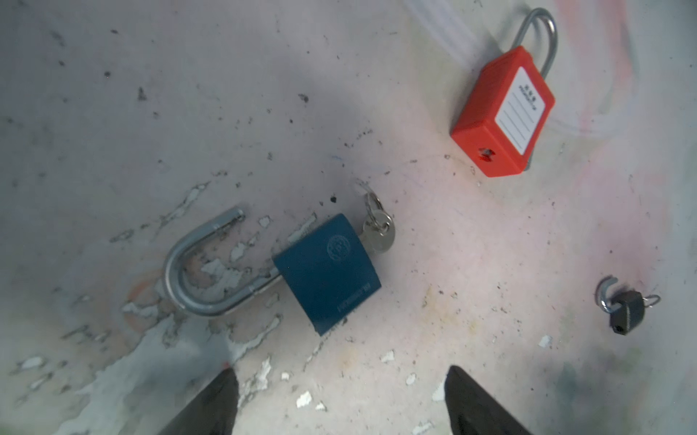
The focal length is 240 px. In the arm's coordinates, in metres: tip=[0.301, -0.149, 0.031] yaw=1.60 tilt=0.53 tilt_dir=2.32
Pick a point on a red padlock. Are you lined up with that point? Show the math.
Red padlock: pixel (509, 104)
Going straight down, the gripper lands at: (314, 344)
Gap right in the picture: about 0.094 m
Gap up in the picture: about 0.108 m
Picture right, in the arm's axes = (cos(yaw), sin(yaw)) = (cos(1.60), sin(1.60)) = (-0.029, 1.000)
Picture up, in the arm's axes = (-sin(yaw), cos(yaw)) = (-1.000, -0.029)
Move = gap right * picture right + gap up * picture up = 0.094 * (-0.029, 1.000) + 0.108 * (-1.000, -0.029) = (-0.111, 0.091) m
New position = tip + move = (0.301, -0.149) + (-0.111, 0.091) = (0.190, -0.058) m
Distance to move = sqrt((-0.111)^2 + 0.091^2) = 0.144 m
Lined up (within 0.02 m)? 0.144 >= 0.02, so no
